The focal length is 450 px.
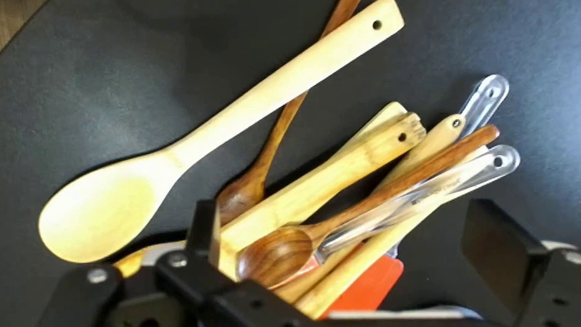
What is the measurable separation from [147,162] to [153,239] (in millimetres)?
64

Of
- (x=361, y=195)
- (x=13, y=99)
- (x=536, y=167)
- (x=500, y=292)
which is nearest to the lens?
(x=500, y=292)

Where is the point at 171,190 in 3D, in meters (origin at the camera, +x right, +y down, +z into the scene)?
(-0.091, 0.020, 0.341)

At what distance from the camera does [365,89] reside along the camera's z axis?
35.4cm

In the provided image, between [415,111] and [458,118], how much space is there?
1.34 inches

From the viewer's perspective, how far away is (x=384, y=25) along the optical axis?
13.26 inches

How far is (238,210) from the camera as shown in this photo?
34.7cm

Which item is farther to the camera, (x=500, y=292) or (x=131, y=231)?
(x=131, y=231)

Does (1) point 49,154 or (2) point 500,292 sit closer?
(2) point 500,292

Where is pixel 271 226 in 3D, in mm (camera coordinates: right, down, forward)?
(-15, 48, 348)

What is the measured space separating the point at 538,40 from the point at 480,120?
76mm

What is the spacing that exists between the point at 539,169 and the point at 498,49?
0.116 m

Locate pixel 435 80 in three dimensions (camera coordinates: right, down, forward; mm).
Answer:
(113, -65, 366)

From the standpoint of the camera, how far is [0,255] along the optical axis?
325 millimetres

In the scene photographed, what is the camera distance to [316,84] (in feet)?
1.130

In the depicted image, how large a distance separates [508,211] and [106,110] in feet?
1.146

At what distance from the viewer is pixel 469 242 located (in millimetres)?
163

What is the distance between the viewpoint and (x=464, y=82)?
37.2cm

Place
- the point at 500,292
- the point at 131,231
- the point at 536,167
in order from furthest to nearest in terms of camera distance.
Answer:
the point at 536,167 → the point at 131,231 → the point at 500,292

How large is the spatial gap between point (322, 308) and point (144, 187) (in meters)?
0.172

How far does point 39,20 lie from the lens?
29.0cm

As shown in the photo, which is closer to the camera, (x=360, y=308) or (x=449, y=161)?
(x=449, y=161)

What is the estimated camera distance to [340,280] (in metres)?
0.368
